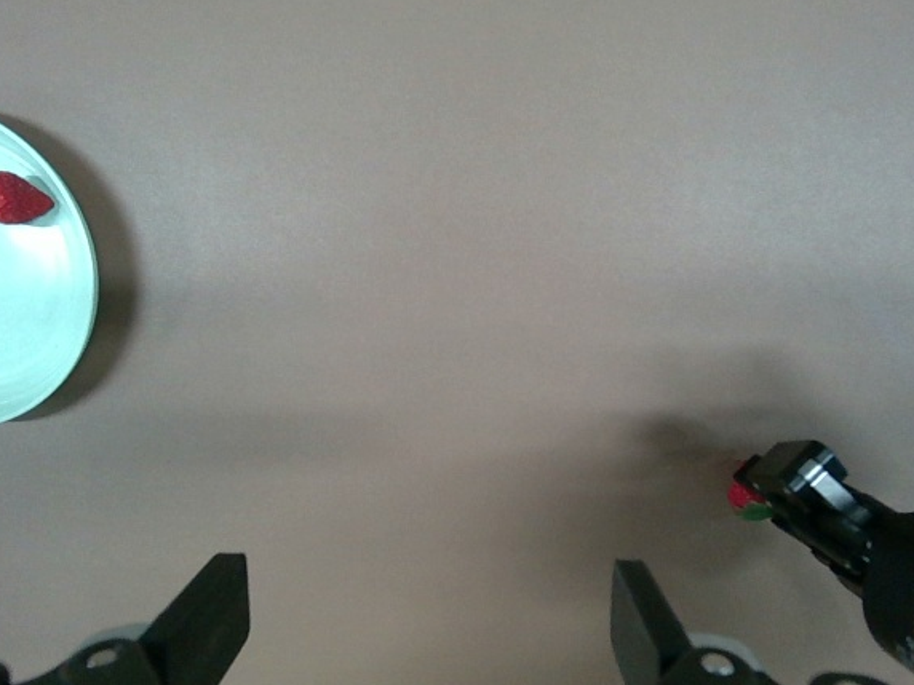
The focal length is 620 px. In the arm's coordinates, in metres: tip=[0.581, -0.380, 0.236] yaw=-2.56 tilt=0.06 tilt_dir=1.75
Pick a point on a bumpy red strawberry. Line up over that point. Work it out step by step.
Bumpy red strawberry: at (8, 200)
Going straight down, the gripper lands at: (462, 403)
Error right in the image ~ -0.262 m
Error up in the image ~ 0.131 m
Image right, in the arm's axes = (cos(yaw), sin(yaw)) = (cos(-2.56), sin(-2.56)) = (-0.836, -0.549)
Image up, in the arm's axes = (-sin(yaw), cos(yaw)) = (0.549, -0.836)
Move = error right * image right + error up * image up = -0.262 * (-0.836, -0.549) + 0.131 * (0.549, -0.836) = (0.291, 0.034) m
Target = tip + move = (0.581, -0.380) + (0.291, 0.034) = (0.872, -0.346) m
Distance to move = sqrt(0.291**2 + 0.034**2) = 0.293 m
Lined up before the move (within 0.02 m)? 0.293 >= 0.02, so no
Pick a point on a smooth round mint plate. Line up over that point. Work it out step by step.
Smooth round mint plate: at (26, 285)
Going straight down, the gripper lands at: (462, 403)
Error right in the image ~ -0.276 m
Error up in the image ~ 0.081 m
Image right, in the arm's axes = (cos(yaw), sin(yaw)) = (cos(-2.56), sin(-2.56)) = (-0.836, -0.549)
Image up, in the arm's axes = (-sin(yaw), cos(yaw)) = (0.549, -0.836)
Move = error right * image right + error up * image up = -0.276 * (-0.836, -0.549) + 0.081 * (0.549, -0.836) = (0.275, 0.084) m
Target = tip + move = (0.581, -0.380) + (0.275, 0.084) = (0.856, -0.296) m
Distance to move = sqrt(0.275**2 + 0.084**2) = 0.288 m
Lined up before the move (within 0.02 m)? 0.288 >= 0.02, so no
